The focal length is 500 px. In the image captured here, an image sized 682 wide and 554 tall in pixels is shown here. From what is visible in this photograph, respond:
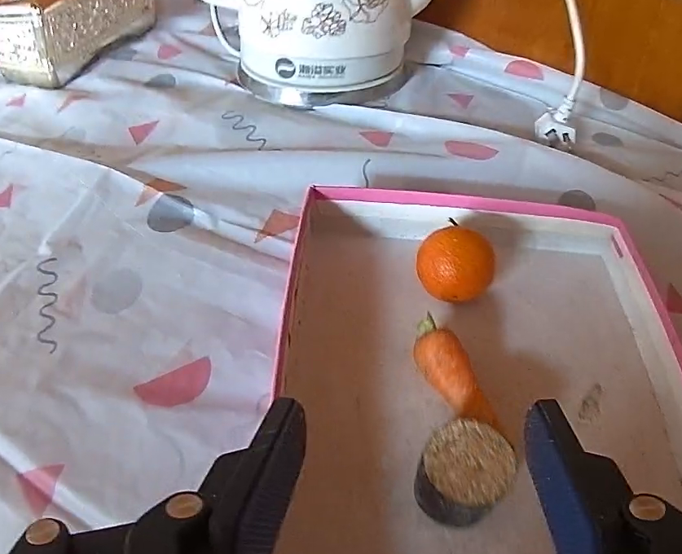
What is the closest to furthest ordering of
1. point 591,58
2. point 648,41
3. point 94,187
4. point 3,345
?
1. point 3,345
2. point 94,187
3. point 648,41
4. point 591,58

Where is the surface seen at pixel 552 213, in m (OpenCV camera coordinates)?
(0.122, -0.038, 0.272)

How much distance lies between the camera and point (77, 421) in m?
0.199

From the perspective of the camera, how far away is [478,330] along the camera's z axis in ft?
0.792

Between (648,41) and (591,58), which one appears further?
(591,58)

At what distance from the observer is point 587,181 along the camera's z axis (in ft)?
1.028

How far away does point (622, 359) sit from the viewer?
230 mm

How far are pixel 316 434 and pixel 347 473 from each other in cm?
2.1

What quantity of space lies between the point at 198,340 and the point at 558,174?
0.826 feet

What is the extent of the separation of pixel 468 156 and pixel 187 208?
18.3 centimetres

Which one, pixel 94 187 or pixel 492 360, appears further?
pixel 94 187

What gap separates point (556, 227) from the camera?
0.275m

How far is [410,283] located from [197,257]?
118 mm

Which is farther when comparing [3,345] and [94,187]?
[94,187]

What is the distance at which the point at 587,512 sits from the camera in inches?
2.77

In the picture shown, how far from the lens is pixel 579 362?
22.9 centimetres

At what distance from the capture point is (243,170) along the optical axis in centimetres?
31.9

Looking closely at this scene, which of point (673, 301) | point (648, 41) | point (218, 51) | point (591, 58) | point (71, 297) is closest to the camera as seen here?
point (71, 297)

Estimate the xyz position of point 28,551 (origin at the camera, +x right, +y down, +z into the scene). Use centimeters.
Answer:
(-5.4, 4.5, 6.3)

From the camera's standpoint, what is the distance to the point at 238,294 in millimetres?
256

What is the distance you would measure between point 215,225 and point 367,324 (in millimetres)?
113

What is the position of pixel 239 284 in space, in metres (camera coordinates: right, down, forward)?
(-0.054, 0.004, 0.260)

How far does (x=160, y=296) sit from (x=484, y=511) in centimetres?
18.7
